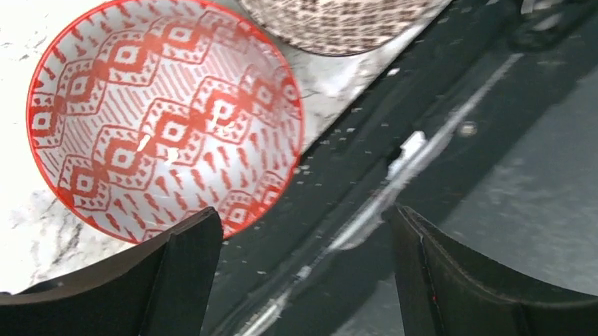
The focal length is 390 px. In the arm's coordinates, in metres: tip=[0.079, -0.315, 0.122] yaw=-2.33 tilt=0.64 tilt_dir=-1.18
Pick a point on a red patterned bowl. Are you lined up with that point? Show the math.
Red patterned bowl: pixel (165, 116)
Going straight down, the gripper lands at: (275, 169)
Error right in the picture: about -0.055 m
Error up in the picture: about 0.024 m
Picture right, in the arm's axes = (cos(yaw), sin(yaw)) = (cos(-2.33), sin(-2.33)) = (-0.688, -0.725)
Picture up, in the arm's axes = (-sin(yaw), cos(yaw)) = (0.725, -0.688)
Move = error right * picture right + error up * picture up = -0.055 * (-0.688, -0.725) + 0.024 * (0.725, -0.688) = (0.055, 0.023) m
New position = tip + move = (0.079, -0.315) + (0.055, 0.023) = (0.134, -0.292) m
Distance to move = sqrt(0.055^2 + 0.023^2) = 0.060 m
Lined up (within 0.02 m)? 0.060 >= 0.02, so no
